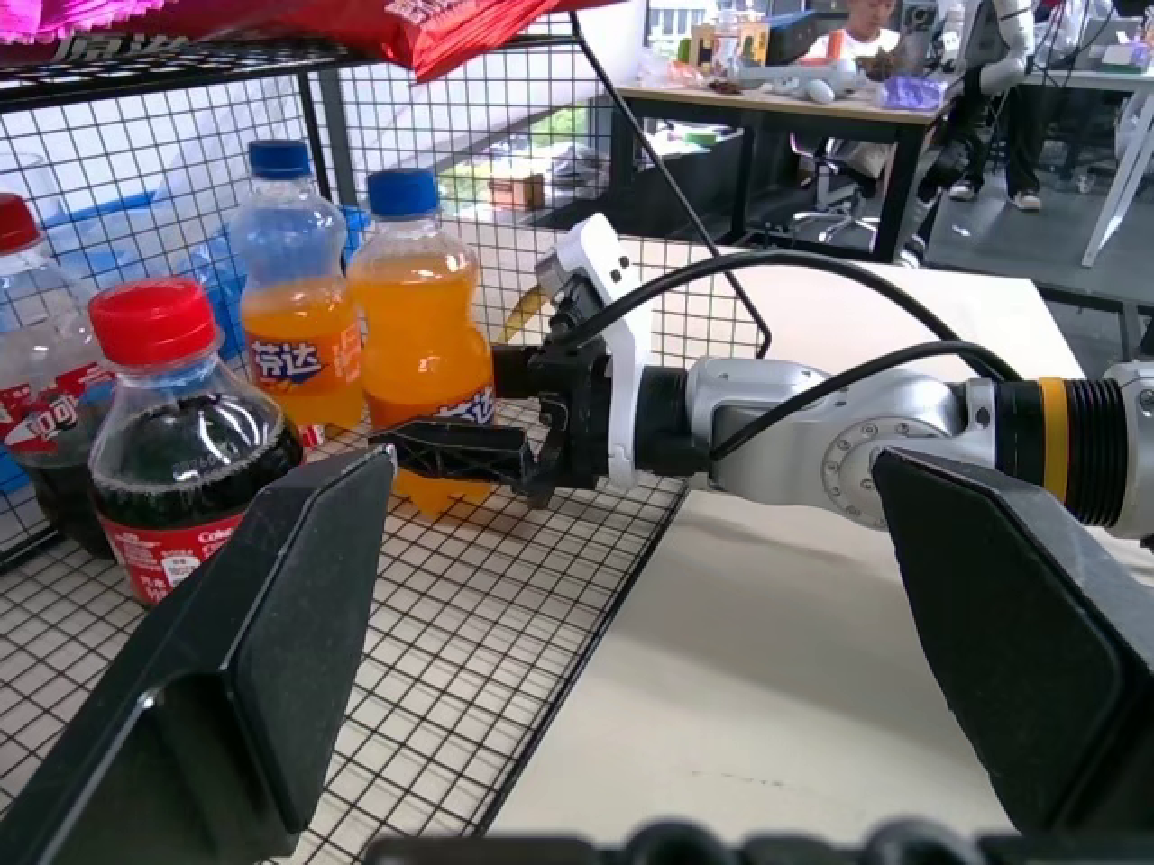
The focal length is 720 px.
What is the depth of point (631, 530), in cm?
34.4
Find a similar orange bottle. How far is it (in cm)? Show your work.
Location: (294, 305)
Opposite edges: (275, 140), (313, 428)
Size in pixels = √((313 − 275)² + (428 − 140)²) = 290 px
True size ≈ 14.9 cm
Distance from the camera = focal length × true size ÷ size in pixels = 720 × 14.9 ÷ 290 = 37.0 cm
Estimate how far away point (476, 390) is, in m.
0.332
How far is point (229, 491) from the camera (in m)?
0.215
